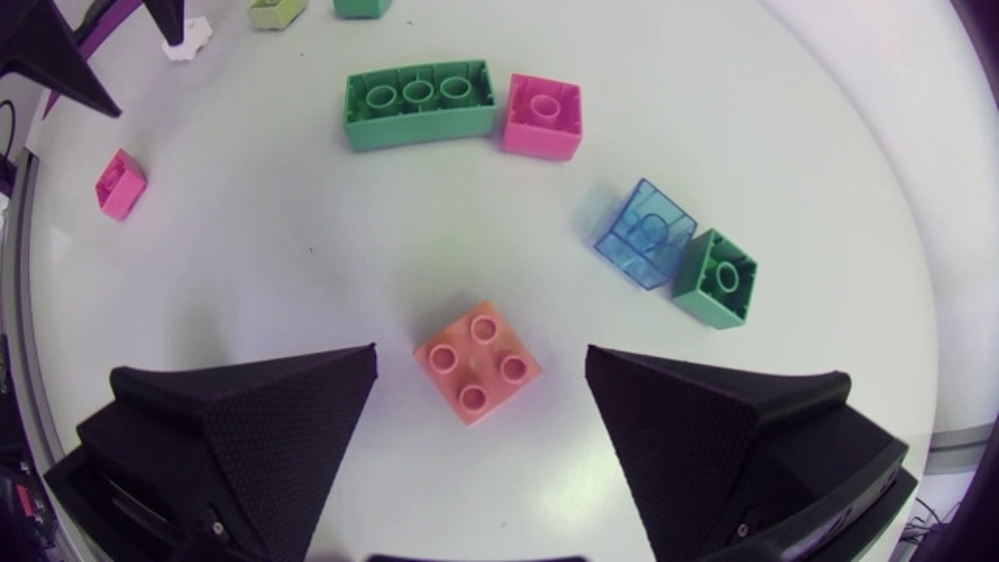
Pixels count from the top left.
Operator: With the gripper camera view in mind, would the orange brick located at [478, 362] be narrower than 6 centimeters? Answer yes or no.
Robot: Yes.
Operator: To reach the small green brick located at [717, 280], does the long green brick located at [417, 106] need to go left or right, judging by the image?
Robot: right
Operator: Is the small green brick located at [717, 280] found to the left or right of the orange brick located at [478, 362] in this wrist-cam image?
Robot: right
Operator: is the long green brick located at [417, 106] down or up from the orange brick located at [478, 362] in the frame
Robot: up
Operator: vertically in the picture, does the long green brick located at [417, 106] go down or up to reach the small green brick located at [717, 280]?
Robot: down
